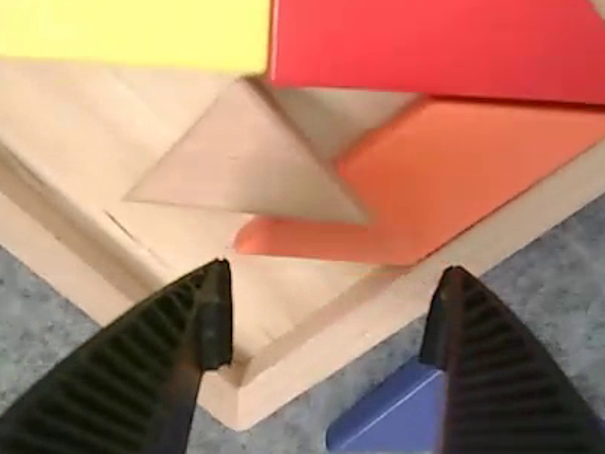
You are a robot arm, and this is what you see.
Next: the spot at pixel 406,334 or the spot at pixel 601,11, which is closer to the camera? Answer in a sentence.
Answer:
Of the spot at pixel 406,334 and the spot at pixel 601,11, nearest the camera position is the spot at pixel 601,11.
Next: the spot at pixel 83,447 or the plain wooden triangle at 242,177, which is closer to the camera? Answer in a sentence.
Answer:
Of the spot at pixel 83,447 and the plain wooden triangle at 242,177, nearest the camera position is the spot at pixel 83,447.
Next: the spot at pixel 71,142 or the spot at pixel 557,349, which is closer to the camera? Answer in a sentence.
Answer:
Of the spot at pixel 71,142 and the spot at pixel 557,349, nearest the camera position is the spot at pixel 71,142.
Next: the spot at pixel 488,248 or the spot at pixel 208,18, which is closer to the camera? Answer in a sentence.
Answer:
Of the spot at pixel 488,248 and the spot at pixel 208,18, nearest the camera position is the spot at pixel 208,18.
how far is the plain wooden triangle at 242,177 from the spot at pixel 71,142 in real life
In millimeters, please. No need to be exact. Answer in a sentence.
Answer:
A string stretched from the spot at pixel 71,142 to the plain wooden triangle at 242,177 would measure 35 mm.
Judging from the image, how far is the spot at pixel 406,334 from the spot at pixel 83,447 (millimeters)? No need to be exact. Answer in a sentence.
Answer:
Measured point to point, the spot at pixel 406,334 and the spot at pixel 83,447 are 90 mm apart.
